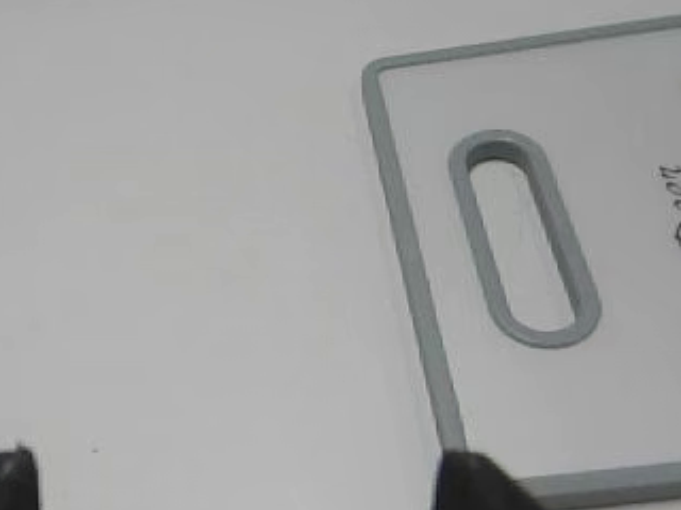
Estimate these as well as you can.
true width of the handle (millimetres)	42
